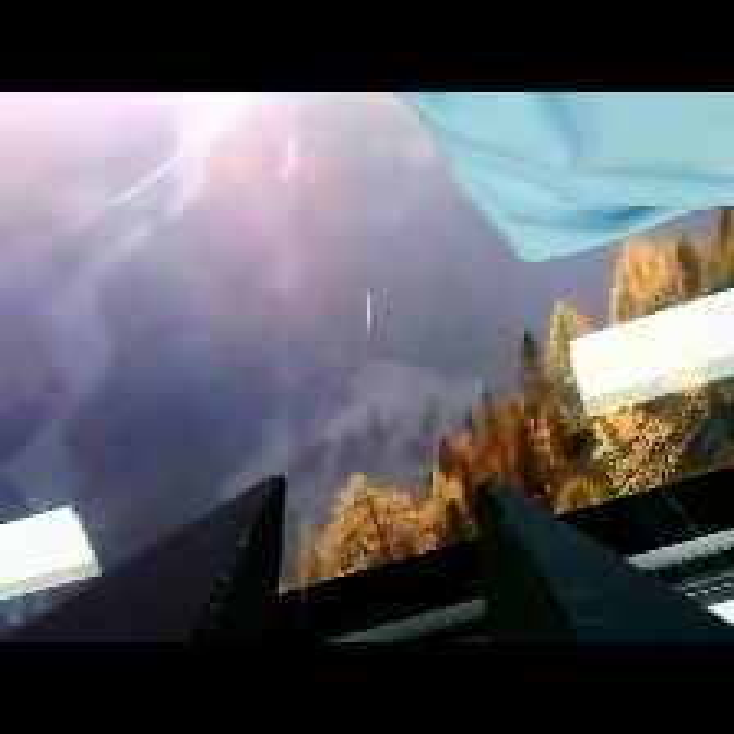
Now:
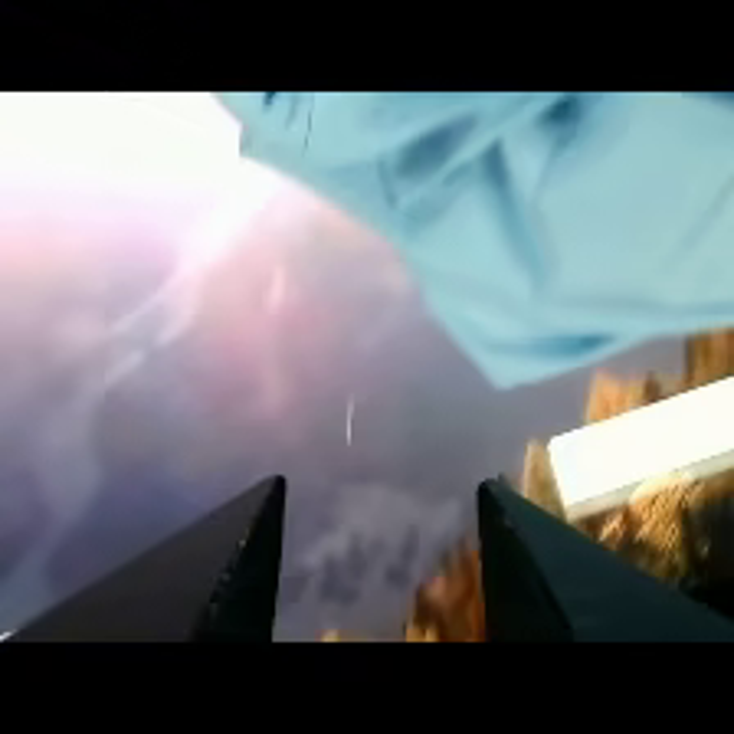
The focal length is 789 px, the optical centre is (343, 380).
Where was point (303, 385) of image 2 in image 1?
[318, 267]
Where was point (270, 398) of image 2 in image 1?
[284, 281]
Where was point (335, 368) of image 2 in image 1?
[353, 250]
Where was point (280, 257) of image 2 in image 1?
[294, 128]
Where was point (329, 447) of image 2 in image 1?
[345, 332]
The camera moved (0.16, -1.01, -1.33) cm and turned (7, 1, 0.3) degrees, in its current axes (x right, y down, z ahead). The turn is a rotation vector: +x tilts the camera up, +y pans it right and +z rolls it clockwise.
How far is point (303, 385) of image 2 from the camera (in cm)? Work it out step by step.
Match in image 1: (318, 267)
Lens distortion: small
Without the rotation = (318, 267) rotated by (-7, -1, -0.3) degrees = (304, 364)
Parallax in y = 364 - 385 = -21 px
Pixels from centre = 364 - 380 = -16 px
Depth = (focal length * move down - pixels from centre * move ahead) / parallax = (789 * (-1.01) - (-16) * (-1.33)) / (-21) = (-796.89 - 21.28) / (-21) = -818.17 / (-21) = 39.0 cm
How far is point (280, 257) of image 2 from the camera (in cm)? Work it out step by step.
Match in image 1: (294, 128)
Lens distortion: small
Without the rotation = (294, 128) rotated by (-7, -1, -0.3) degrees = (281, 231)
Parallax in y = 231 - 257 = -26 px
Pixels from centre = 231 - 380 = -149 px
Depth = (focal length * move down - pixels from centre * move ahead) / parallax = (789 * (-1.01) - (-149) * (-1.33)) / (-26) = (-796.89 - 198.17) / (-26) = -995.06 / (-26) = 38.3 cm
